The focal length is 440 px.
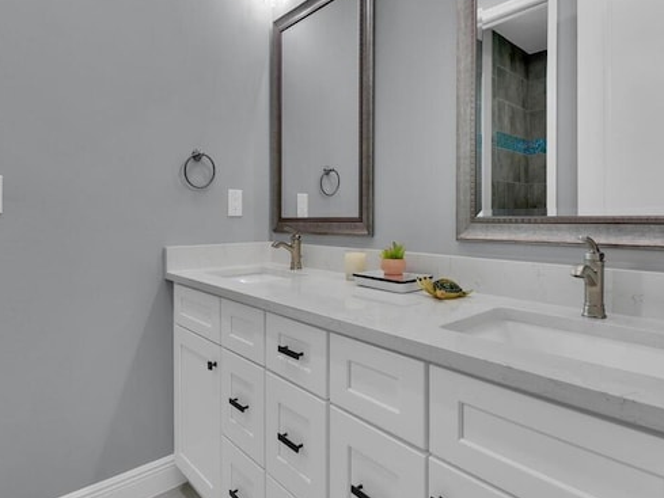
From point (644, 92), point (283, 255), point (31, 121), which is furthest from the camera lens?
point (283, 255)

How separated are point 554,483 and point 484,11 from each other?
4.04ft

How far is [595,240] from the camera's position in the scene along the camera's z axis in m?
1.09

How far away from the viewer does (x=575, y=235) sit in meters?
1.13

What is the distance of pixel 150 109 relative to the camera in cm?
173

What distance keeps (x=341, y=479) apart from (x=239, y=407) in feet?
1.52

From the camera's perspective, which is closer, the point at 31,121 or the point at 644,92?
the point at 644,92

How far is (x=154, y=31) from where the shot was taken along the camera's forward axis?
1.72 metres

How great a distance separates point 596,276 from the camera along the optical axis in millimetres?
979

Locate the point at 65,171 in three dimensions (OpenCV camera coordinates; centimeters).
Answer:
(-93, -28, 155)

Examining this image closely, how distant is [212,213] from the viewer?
1941mm

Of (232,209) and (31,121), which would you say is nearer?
(31,121)

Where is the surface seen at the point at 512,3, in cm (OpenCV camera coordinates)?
(52, -71, 122)

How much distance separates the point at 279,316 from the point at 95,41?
4.11 feet

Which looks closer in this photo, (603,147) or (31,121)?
(603,147)

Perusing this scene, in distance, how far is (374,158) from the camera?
1.65m

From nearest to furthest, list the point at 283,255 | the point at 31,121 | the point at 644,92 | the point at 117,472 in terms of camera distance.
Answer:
the point at 644,92, the point at 31,121, the point at 117,472, the point at 283,255

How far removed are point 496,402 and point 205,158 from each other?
156cm

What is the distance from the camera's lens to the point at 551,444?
66 cm

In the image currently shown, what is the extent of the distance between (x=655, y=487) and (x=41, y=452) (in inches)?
69.7

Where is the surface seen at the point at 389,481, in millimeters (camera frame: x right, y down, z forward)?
(114, 457, 907)

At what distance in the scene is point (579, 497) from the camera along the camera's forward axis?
2.07 feet

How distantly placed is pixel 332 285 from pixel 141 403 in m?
0.94
